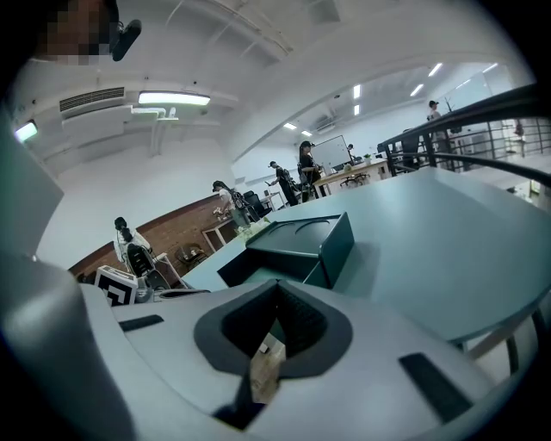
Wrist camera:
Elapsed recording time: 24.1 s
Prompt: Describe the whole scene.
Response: A wide-angle, tilted view from a gripper shows a pale table with a dark green open container on it. Behind it is a large white room with bright ceiling lights, a strip of brick wall, and several people standing or working near desks. A dark railing runs along the right side.

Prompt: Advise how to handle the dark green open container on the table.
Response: Grip one thin side wall gently.

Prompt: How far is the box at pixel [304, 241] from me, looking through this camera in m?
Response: 0.24 m

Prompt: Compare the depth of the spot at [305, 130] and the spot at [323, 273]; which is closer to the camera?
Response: the spot at [323, 273]

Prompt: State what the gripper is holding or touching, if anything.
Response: The gripper doesn't appear to be holding any object.

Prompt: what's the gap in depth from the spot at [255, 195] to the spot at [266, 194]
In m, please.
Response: 0.78 m

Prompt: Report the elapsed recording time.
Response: 24.1 s

